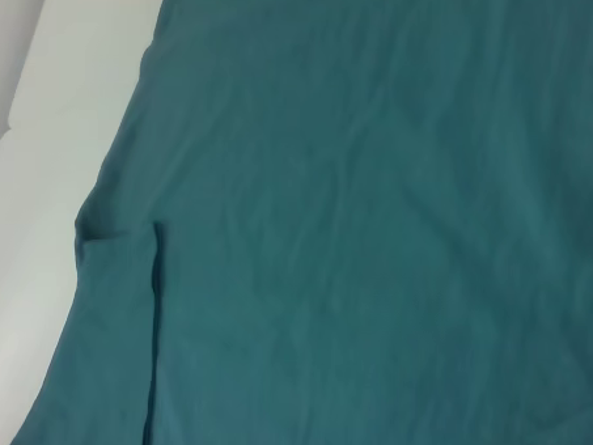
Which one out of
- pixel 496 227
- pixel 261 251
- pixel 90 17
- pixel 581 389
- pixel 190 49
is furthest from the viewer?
pixel 90 17

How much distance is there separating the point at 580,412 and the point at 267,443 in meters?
0.163

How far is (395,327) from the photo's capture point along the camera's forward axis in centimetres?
35.8

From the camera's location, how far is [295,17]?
1.675 ft

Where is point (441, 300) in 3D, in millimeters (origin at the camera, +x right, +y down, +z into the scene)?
(63, 34, 345)

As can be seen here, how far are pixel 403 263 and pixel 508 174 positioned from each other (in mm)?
63

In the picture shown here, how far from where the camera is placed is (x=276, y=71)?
0.503m

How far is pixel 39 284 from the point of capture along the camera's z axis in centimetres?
65.0

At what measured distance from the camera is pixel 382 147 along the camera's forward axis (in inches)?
16.04

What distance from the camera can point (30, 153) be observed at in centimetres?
76.7

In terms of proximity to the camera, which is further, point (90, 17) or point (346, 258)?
point (90, 17)

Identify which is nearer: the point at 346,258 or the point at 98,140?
the point at 346,258

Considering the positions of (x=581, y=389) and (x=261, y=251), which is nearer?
(x=581, y=389)

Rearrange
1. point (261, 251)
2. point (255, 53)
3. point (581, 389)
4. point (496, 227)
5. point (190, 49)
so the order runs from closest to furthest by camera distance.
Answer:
point (581, 389), point (496, 227), point (261, 251), point (255, 53), point (190, 49)

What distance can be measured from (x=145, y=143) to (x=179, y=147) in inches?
2.03

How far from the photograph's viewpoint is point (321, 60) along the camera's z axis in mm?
473

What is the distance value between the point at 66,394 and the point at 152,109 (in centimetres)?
22.0

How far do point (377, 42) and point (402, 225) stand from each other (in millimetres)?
119

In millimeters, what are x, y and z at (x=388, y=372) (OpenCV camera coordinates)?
(41, 67, 352)

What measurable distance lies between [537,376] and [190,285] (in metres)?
0.245

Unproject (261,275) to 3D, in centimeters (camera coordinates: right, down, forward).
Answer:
(-2.0, 3.0, 44.2)

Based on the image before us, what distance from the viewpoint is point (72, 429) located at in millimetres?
518

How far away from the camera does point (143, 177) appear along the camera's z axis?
22.92 inches
